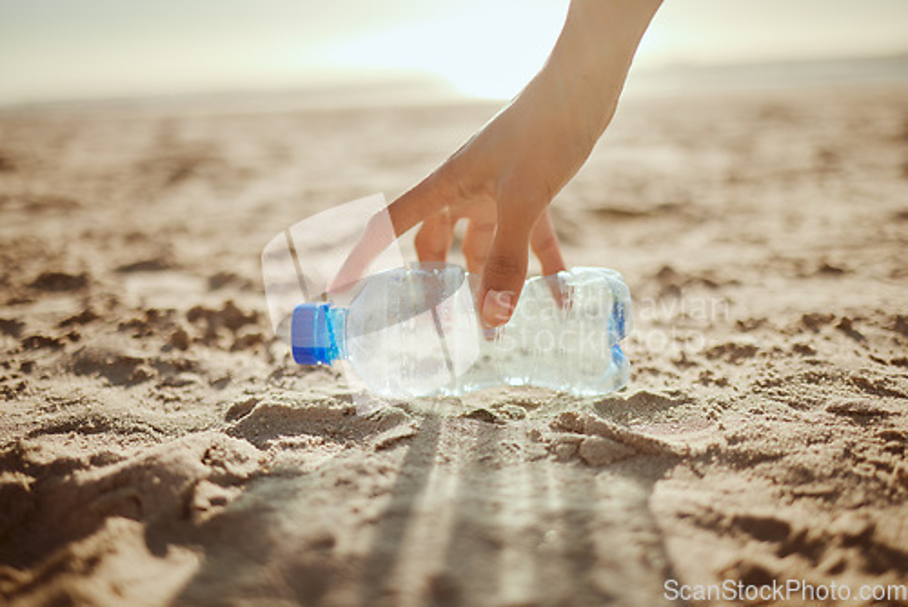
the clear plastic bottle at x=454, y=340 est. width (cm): 6.7
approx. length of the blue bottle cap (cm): 2.8
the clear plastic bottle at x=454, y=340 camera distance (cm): 40.8
